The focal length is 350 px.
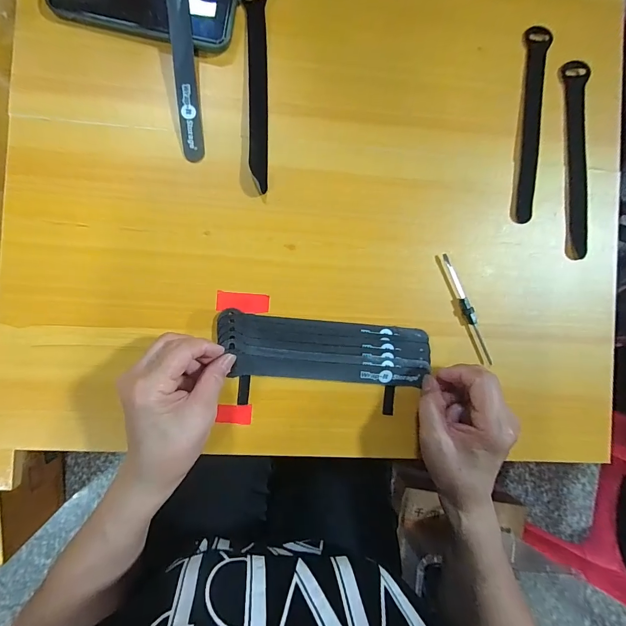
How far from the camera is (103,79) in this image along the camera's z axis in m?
0.307

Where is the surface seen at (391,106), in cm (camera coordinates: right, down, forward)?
(7.6, -20.4, 34.7)

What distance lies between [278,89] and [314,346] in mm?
247

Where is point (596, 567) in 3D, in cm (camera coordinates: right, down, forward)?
(52.6, 47.3, 71.3)

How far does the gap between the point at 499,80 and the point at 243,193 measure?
0.282 metres

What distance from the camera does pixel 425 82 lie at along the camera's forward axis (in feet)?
1.158

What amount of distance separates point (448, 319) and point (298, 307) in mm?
148

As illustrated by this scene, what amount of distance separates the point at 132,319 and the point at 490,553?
14.71 inches

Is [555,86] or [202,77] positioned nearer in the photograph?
[202,77]

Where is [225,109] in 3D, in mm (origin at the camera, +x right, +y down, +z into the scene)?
(-83, -192, 323)

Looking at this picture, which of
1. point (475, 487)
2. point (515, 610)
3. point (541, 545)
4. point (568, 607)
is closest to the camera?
point (475, 487)

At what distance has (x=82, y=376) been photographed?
311 mm

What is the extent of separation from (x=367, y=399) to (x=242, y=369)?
0.124 metres

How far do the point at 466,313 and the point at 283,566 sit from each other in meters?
0.275

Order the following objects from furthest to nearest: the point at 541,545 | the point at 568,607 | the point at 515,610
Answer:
the point at 568,607, the point at 541,545, the point at 515,610

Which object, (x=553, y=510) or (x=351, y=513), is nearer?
(x=351, y=513)

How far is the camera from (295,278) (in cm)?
33.4

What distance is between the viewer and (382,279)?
13.81 inches

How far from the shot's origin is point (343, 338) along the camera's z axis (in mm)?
338

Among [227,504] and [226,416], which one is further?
[227,504]

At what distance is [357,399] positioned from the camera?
34.9 centimetres

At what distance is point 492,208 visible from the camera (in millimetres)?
362

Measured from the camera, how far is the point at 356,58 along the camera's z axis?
34.2 centimetres
